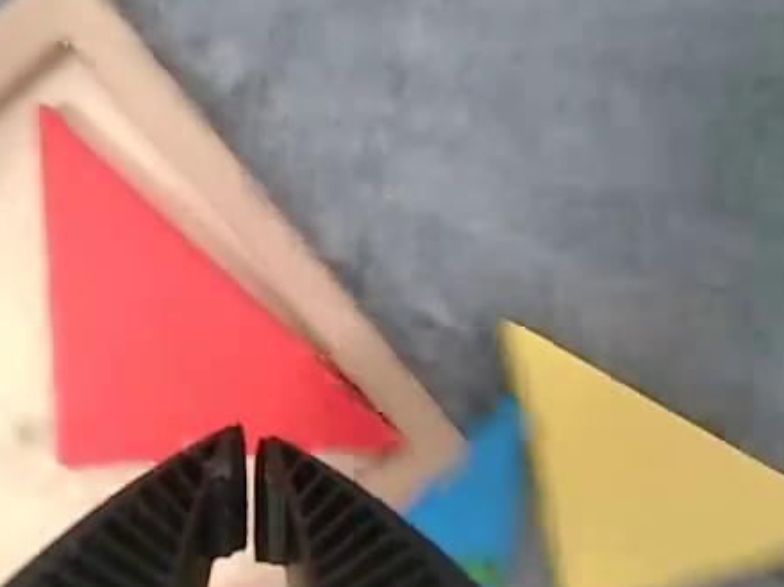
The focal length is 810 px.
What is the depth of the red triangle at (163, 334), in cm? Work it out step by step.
Physical size ≈ 4.9 cm
Endpoints: (57, 450), (223, 271)
Apparent size = √((223 − 57)² + (450 − 271)²) = 244 px
Distance = focal length × physical size ÷ apparent size = 810 × 4.9 ÷ 244 = 16.3 cm
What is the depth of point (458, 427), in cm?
17.4
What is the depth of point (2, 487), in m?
0.165
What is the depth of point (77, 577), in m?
0.091
